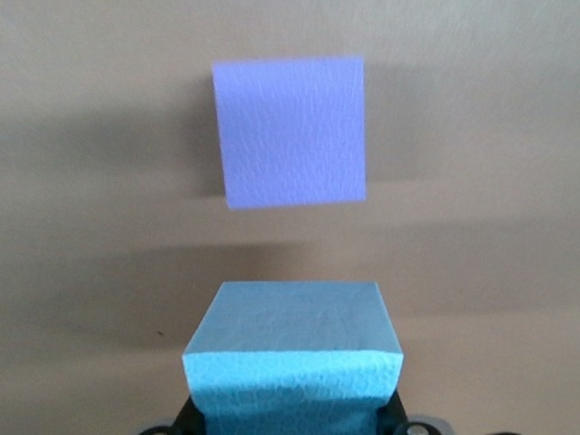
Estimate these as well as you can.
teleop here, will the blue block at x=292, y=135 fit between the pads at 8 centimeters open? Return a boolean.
True
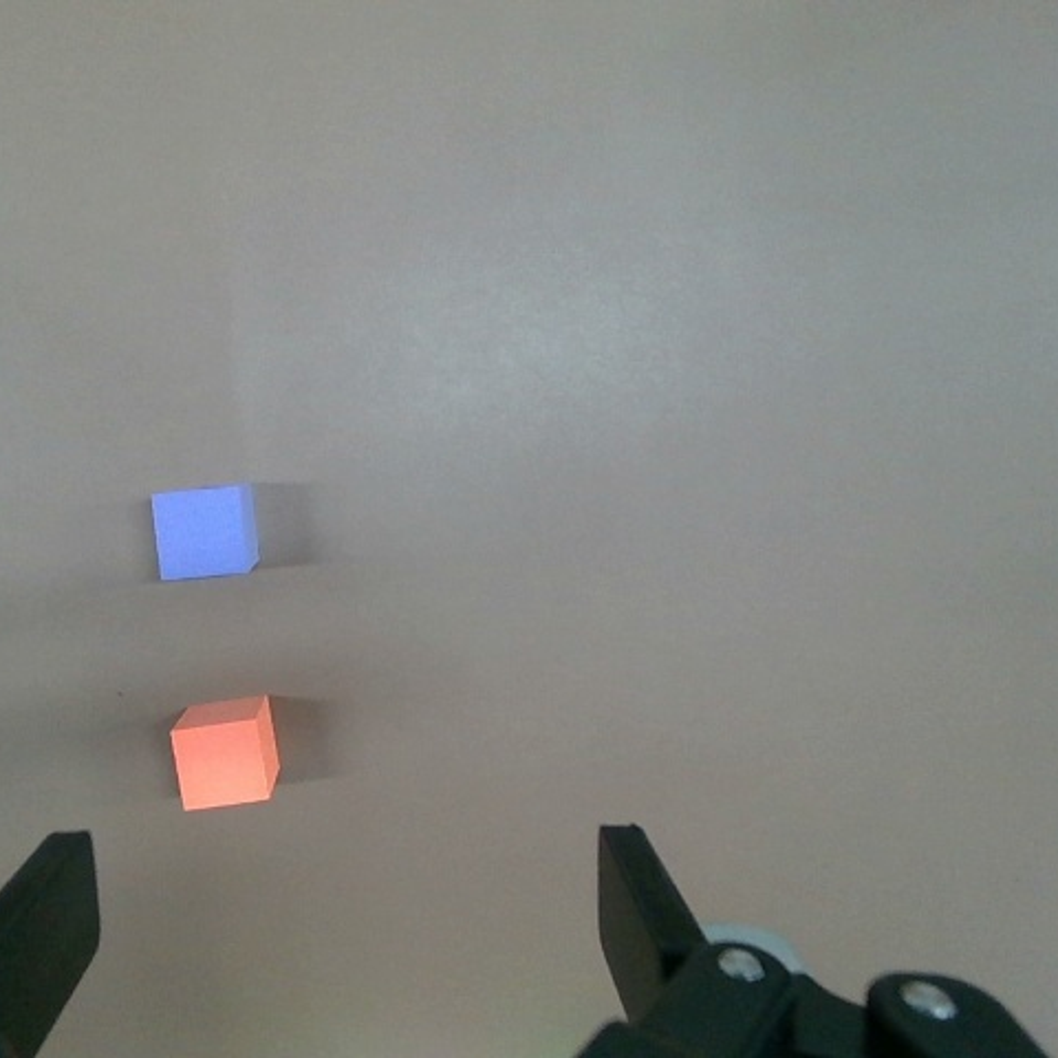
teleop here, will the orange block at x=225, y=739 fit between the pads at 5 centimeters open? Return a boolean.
False
